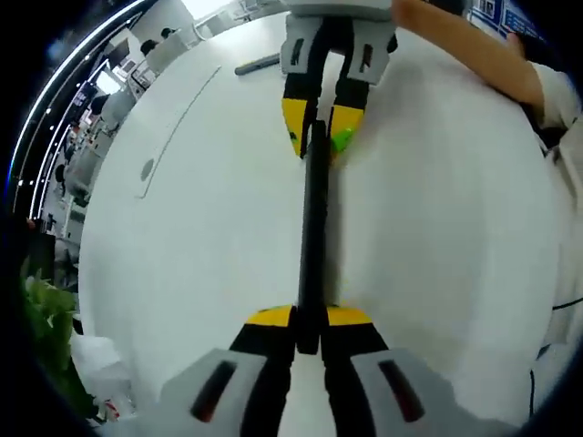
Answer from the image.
Q: I'd like the distance from the camera to pixel 315,365. (Unit: centimetres) Digits only.
A: 11.4
Q: Which is closer to the camera if you compare pixel 275,187 and pixel 176,127?
A: pixel 275,187
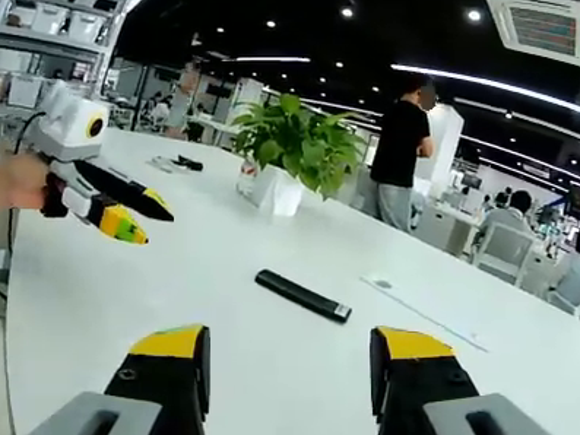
Q: I'd like the distance from the camera to pixel 446,72. (Unit: centimetres) Digits only.
A: 371.9
Q: Which is closer to the camera if you compare pixel 92,364 and pixel 89,88?
A: pixel 92,364
